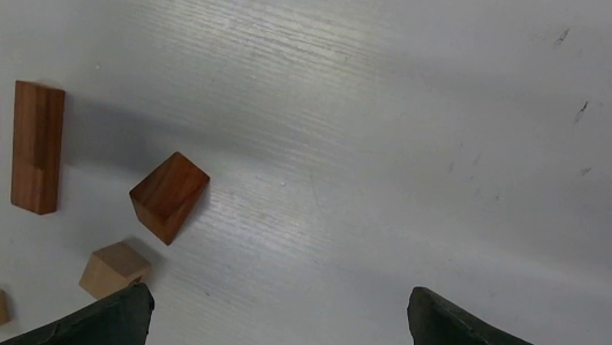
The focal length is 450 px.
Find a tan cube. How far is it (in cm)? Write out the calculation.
Pixel: (116, 267)
Edge pixels: (80, 282), (141, 256)
Apparent size = √((141 - 80)² + (282 - 256)²) = 66 px
Actual size ≈ 4.3 cm
Depth = focal length × actual size / apparent size = 450 × 4.3 / 66 = 29.3 cm
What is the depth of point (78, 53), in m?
0.300
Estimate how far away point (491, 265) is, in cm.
24.8
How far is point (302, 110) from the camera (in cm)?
26.1
